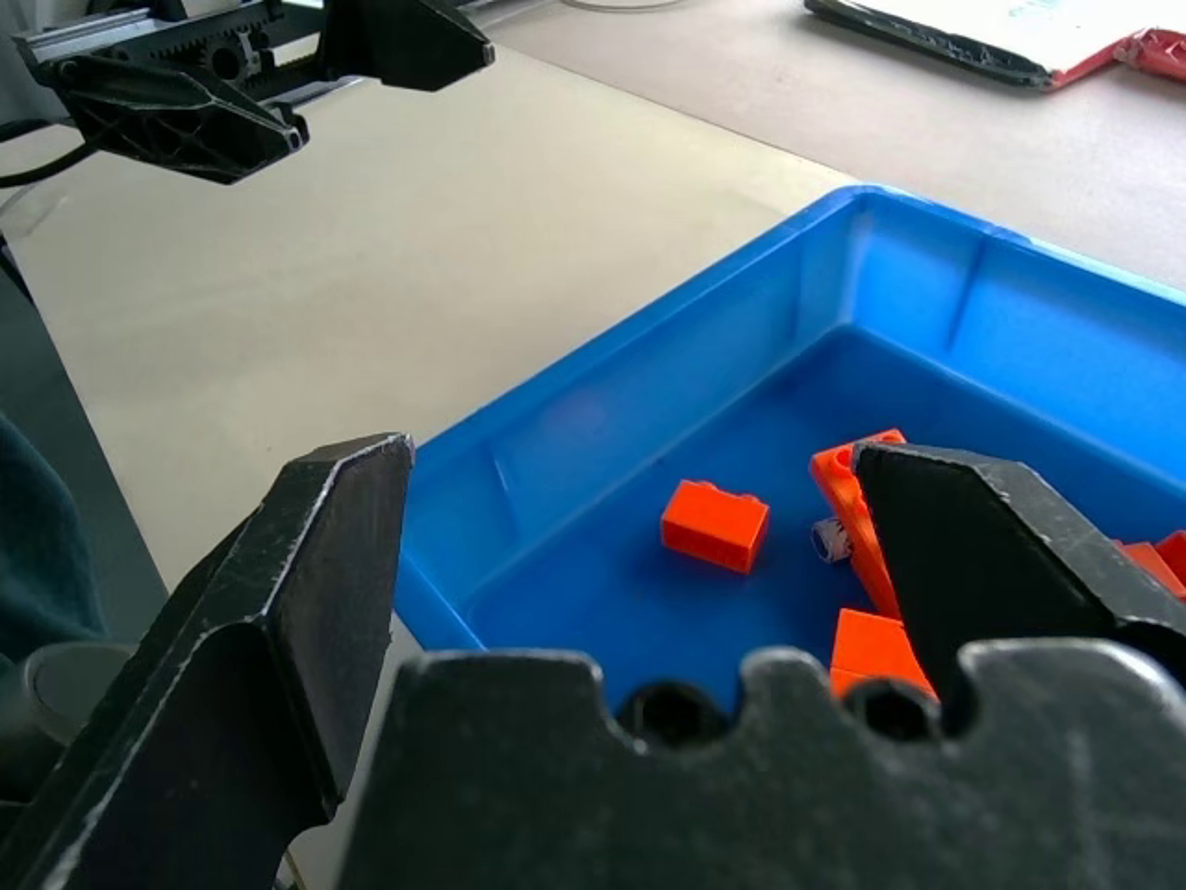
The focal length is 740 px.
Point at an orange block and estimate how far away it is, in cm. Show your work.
Location: (718, 527)
Edges: (667, 507), (760, 539)
Size in pixels = sqrt((760 - 667)^2 + (539 - 507)^2) = 98 px
Physical size ≈ 3.0 cm
Depth = focal length * physical size / size in pixels = 740 * 3.0 / 98 = 22.7 cm
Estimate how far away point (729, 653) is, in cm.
21.2
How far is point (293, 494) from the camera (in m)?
0.07
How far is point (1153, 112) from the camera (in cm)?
40.8
